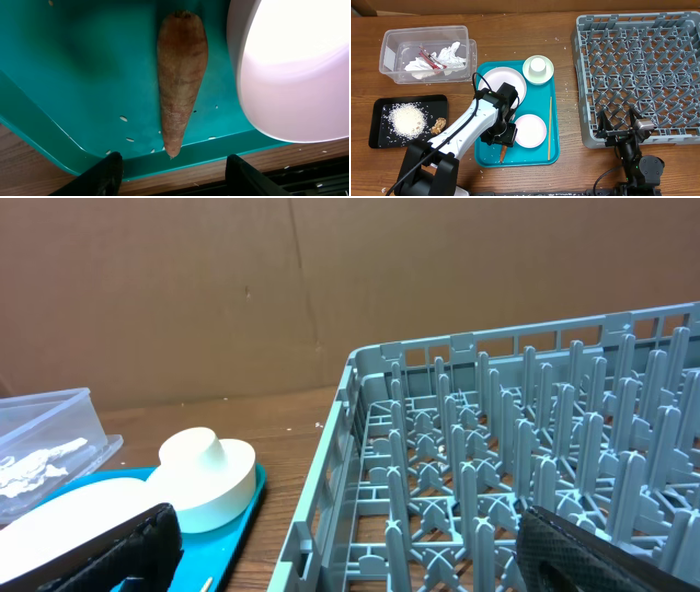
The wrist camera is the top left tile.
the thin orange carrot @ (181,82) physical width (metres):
0.024
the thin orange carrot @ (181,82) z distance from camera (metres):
0.089
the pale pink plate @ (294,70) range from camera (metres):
0.119
